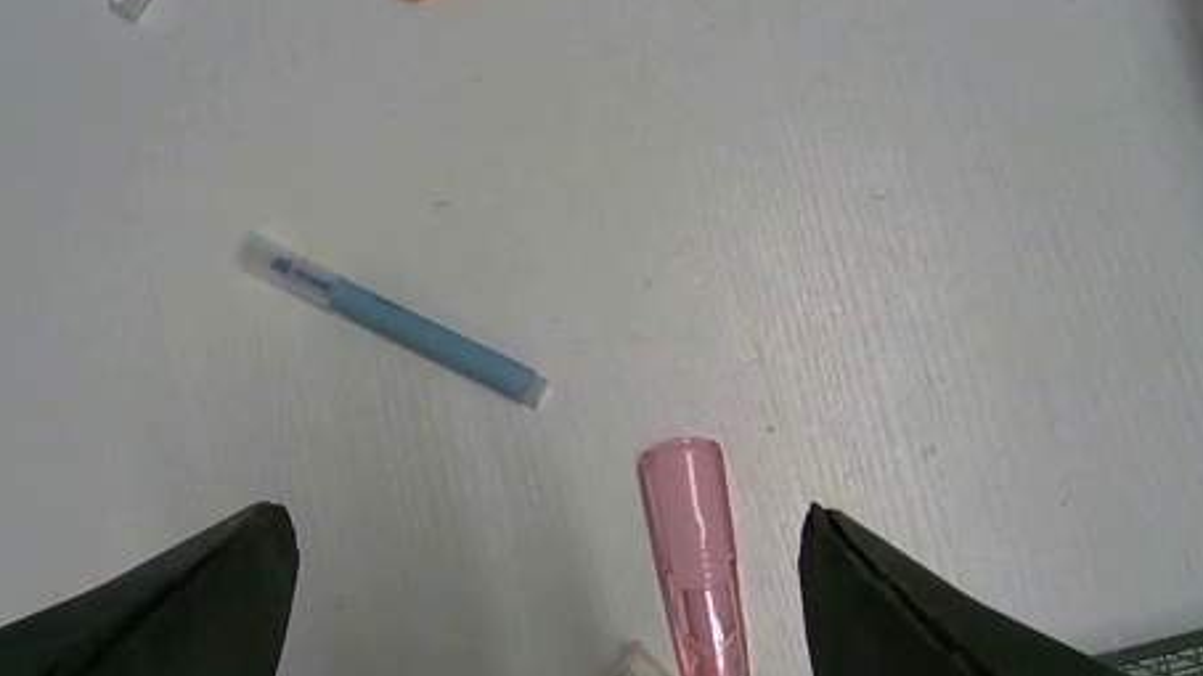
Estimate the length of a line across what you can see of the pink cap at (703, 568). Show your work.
Physical size ≈ 2.6 cm
Endpoints: (657, 574), (736, 564)
Size in pixels = √((736 - 657)² + (574 - 564)²) = 80 px
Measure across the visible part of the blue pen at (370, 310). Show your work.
Physical size ≈ 12.3 cm
Endpoints: (239, 246), (543, 395)
Size in pixels = √((543 - 239)² + (395 - 246)²) = 339 px
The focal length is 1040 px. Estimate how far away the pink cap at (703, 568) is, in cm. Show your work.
Depth = focal length × physical size / size in pixels = 1040 × 2.6 / 80 = 33.8 cm
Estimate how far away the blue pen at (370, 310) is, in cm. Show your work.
Depth = focal length × physical size / size in pixels = 1040 × 12.3 / 339 = 37.7 cm
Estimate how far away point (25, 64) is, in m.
0.39
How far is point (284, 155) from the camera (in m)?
0.38
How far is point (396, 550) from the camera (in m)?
0.36
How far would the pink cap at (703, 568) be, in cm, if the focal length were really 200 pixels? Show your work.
Depth = focal length × physical size / size in pixels = 200 × 2.6 / 80 = 6.5 cm
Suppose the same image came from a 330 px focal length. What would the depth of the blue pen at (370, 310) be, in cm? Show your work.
Depth = focal length × physical size / size in pixels = 330 × 12.3 / 339 = 12.0 cm
